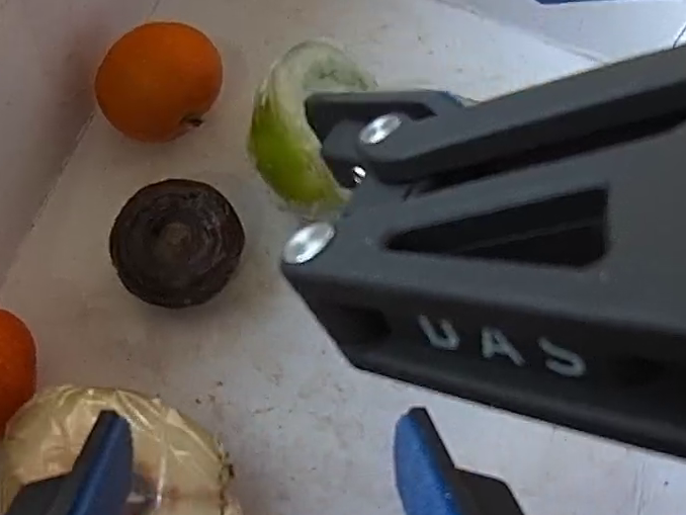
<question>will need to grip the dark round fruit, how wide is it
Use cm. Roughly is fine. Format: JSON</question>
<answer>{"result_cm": 4}</answer>
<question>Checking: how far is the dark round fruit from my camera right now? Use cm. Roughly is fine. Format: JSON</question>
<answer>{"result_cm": 18}</answer>
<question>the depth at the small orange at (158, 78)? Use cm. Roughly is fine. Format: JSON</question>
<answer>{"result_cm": 20}</answer>
